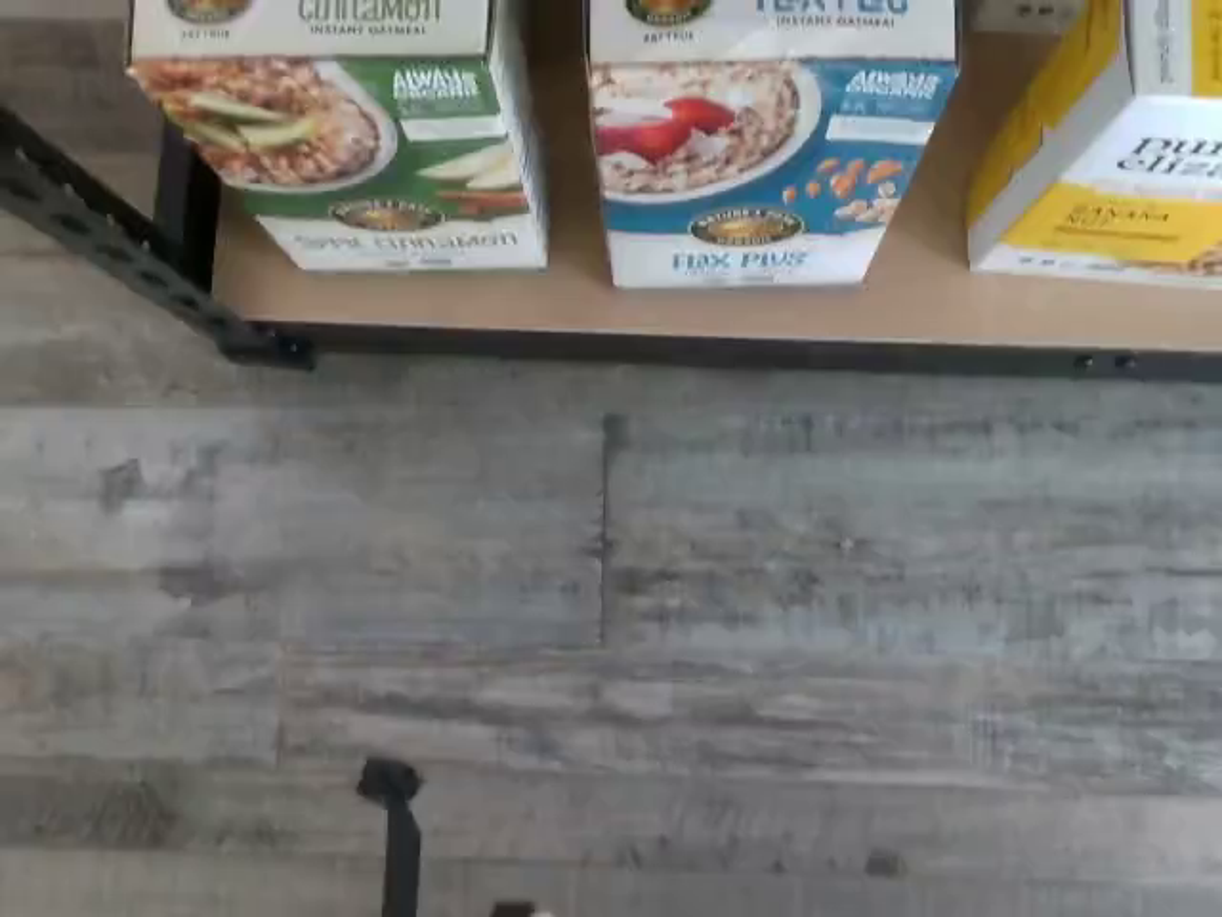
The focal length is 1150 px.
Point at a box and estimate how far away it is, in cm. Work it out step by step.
Position in the image: (367, 123)
Opposite edges: (186, 135), (533, 135)
Apparent span = 533 − 186 = 347 px
Real span ≈ 13.5 cm
Depth = focal length × real span ÷ apparent span = 1150 × 13.5 ÷ 347 = 44.7 cm
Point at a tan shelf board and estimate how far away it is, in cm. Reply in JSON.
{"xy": [919, 297], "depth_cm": 58.8}
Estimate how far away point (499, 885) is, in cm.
63.6
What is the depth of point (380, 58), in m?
0.392
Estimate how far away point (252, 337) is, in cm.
61.0
